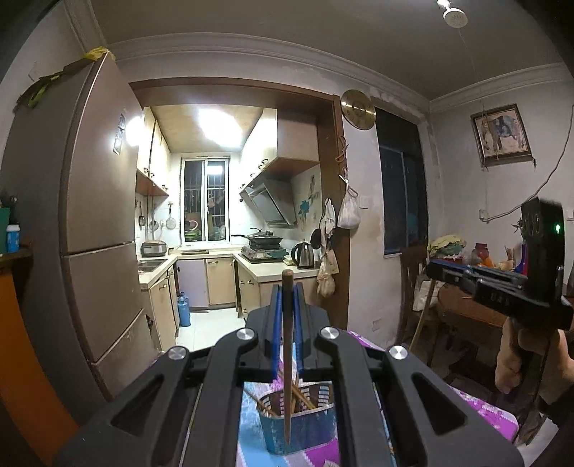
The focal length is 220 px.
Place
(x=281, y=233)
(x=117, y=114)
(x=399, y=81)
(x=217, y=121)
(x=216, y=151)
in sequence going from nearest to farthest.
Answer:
(x=117, y=114) → (x=399, y=81) → (x=217, y=121) → (x=281, y=233) → (x=216, y=151)

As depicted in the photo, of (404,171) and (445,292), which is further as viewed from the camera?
(404,171)

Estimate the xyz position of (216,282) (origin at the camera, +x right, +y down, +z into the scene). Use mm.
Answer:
(-956, 600, 2808)

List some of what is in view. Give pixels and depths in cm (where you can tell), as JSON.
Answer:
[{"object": "blue holder", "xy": [297, 427], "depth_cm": 26.9}, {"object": "flowered tablecloth", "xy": [481, 406]}]

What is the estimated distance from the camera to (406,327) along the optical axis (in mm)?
1662

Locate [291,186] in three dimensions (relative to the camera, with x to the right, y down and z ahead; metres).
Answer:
(0.033, -0.540, 2.301)

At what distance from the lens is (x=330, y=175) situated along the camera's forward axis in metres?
1.558

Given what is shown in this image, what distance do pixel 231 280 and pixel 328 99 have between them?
2.403 metres

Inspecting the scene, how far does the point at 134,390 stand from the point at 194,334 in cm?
250.1

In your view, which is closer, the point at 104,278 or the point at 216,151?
the point at 104,278

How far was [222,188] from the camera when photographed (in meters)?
3.352

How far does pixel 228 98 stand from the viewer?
1.307m

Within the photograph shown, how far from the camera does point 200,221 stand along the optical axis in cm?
324.5

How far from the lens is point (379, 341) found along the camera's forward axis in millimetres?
1670

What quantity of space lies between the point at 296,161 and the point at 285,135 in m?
0.233

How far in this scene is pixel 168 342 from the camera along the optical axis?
5.005ft

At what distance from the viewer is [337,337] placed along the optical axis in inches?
3.04

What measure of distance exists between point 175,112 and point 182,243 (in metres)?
1.960
